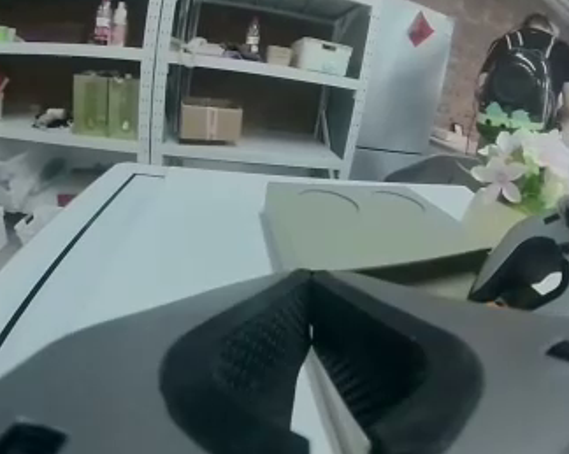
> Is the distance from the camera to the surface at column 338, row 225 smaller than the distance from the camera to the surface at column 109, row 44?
Yes
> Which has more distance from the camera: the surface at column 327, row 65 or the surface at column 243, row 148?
The surface at column 243, row 148
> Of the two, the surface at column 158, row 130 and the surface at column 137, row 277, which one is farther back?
The surface at column 158, row 130
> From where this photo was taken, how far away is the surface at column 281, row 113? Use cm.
Approximately 170.8 cm
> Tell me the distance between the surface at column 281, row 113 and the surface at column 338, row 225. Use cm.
Approximately 162.3 cm
